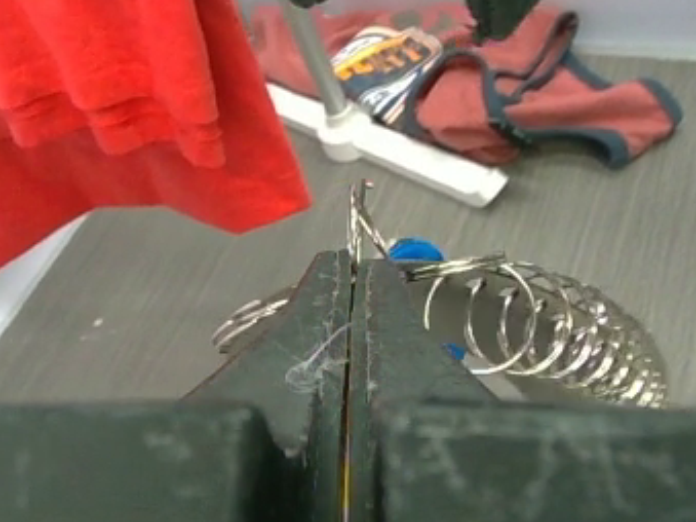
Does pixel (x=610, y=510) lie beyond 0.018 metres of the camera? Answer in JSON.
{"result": true}

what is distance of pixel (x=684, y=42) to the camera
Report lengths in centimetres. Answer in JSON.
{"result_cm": 74.0}

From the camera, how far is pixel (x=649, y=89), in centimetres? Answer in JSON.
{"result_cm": 65.5}

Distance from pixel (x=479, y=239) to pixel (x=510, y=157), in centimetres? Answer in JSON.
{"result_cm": 8.2}

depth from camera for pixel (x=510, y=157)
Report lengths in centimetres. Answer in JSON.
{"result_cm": 69.6}

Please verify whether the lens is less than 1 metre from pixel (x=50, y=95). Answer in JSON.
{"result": true}

